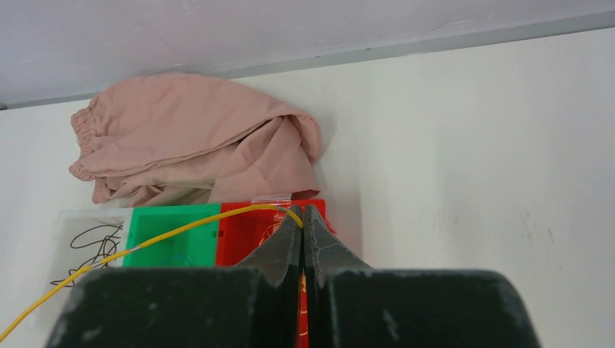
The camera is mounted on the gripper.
Quick one: depth of the point at (457, 326)?
Roughly 3.0 centimetres.
is the crumpled pink cloth at pixel (196, 138) further away than 70 centimetres from cam
no
Q: distance between the point at (84, 155) and the point at (457, 326)?
approx 56.9 centimetres
Going by depth from the camera, is the point at (295, 122) the nearer one relative to the point at (84, 155)?
yes
What's the depth of the point at (108, 304) in this frame?
Somewhere near 3.2 centimetres.
How far is the point at (307, 72) from the crumpled pink cloth at pixel (196, 138)?
roughly 19.5 centimetres
I want to know how far the point at (307, 72) is from the camera.
Roughly 48.1 centimetres from the viewpoint.
